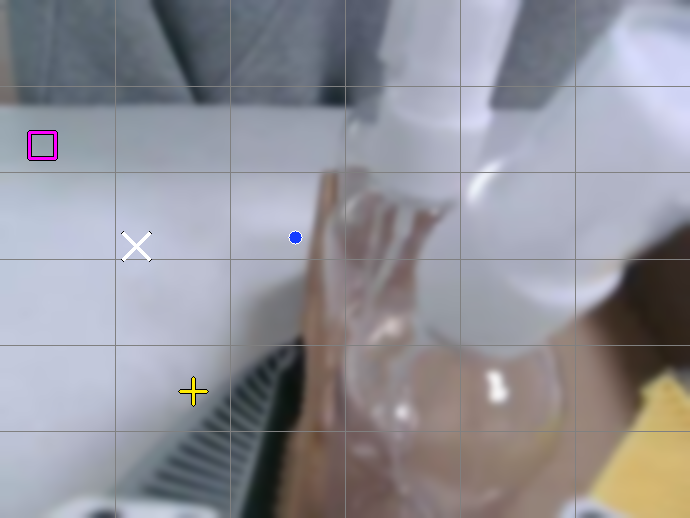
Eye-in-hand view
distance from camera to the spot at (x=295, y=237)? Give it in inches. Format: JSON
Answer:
{"estimate_in": 10.4}
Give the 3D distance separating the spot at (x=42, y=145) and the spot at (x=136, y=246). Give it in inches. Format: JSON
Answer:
{"estimate_in": 5.1}
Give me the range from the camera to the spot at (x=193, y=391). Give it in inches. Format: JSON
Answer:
{"estimate_in": 7.5}
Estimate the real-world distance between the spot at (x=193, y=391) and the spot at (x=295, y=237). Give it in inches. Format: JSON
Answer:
{"estimate_in": 4.0}
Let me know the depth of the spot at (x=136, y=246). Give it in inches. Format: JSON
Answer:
{"estimate_in": 9.9}
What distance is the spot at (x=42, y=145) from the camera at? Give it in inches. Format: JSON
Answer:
{"estimate_in": 12.5}
